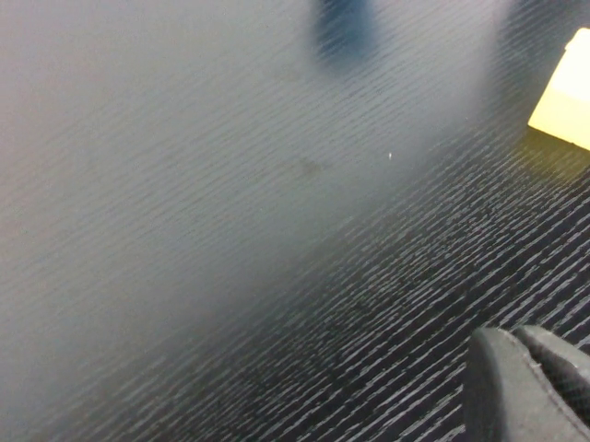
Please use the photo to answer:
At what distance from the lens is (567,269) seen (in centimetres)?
25.7

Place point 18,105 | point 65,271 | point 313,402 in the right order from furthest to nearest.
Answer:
1. point 18,105
2. point 65,271
3. point 313,402

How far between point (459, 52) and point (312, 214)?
12.7 centimetres

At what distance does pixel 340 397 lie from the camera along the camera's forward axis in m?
0.242

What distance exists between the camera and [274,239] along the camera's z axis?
275 millimetres

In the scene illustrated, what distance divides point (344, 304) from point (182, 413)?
0.086 metres

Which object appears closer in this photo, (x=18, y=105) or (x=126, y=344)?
(x=126, y=344)

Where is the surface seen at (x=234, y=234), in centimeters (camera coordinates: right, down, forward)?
(-3.1, 0.4, 27.8)

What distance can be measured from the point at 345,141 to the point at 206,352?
0.422ft

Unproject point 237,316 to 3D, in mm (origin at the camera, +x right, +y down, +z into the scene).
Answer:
(-28, 42, 261)

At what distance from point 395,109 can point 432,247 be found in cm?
8.1

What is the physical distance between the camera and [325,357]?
0.249 m

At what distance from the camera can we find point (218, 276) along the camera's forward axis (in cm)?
27.0

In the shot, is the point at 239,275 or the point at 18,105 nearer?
the point at 239,275

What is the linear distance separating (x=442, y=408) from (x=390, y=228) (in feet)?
0.278

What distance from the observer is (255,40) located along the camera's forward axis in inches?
12.96

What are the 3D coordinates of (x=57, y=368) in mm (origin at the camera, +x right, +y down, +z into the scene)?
(-109, 65, 258)

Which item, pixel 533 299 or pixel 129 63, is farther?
pixel 129 63

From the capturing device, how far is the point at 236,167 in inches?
11.59

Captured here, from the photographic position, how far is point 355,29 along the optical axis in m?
0.326

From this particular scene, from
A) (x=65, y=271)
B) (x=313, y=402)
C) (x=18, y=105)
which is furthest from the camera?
(x=18, y=105)

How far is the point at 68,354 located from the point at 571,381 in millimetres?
228

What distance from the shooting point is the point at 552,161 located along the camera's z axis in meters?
0.280
